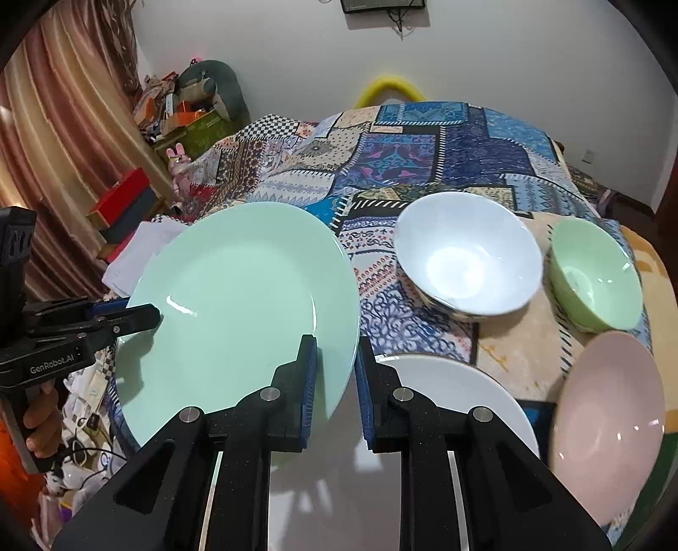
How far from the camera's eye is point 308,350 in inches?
4.22

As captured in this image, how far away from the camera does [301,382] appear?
0.286ft

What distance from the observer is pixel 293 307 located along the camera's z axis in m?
0.14

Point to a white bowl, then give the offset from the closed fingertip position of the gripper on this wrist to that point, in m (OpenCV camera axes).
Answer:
(465, 254), offset (0.141, -0.066, 0.122)

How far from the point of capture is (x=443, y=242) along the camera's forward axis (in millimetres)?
258

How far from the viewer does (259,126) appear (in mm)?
811

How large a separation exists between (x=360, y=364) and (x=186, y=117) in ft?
5.25

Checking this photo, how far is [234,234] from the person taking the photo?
17.2cm

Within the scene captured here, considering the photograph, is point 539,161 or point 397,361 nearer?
point 397,361

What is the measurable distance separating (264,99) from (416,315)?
1668mm

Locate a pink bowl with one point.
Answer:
(606,420)

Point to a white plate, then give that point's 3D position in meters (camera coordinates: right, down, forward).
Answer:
[457,393], at (0.087, 0.077, 0.154)

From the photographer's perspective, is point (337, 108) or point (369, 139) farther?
point (337, 108)

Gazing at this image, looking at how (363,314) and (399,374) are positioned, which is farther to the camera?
(363,314)

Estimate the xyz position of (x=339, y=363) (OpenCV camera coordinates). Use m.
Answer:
(0.003, 0.036, 0.113)

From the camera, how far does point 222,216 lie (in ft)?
0.58

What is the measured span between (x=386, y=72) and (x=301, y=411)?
4.939 ft

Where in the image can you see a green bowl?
(593,276)

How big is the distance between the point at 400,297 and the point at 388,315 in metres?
0.02

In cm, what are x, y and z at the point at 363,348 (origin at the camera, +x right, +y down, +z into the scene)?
(1.4, 2.8, 10.8)

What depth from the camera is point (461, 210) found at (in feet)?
0.80
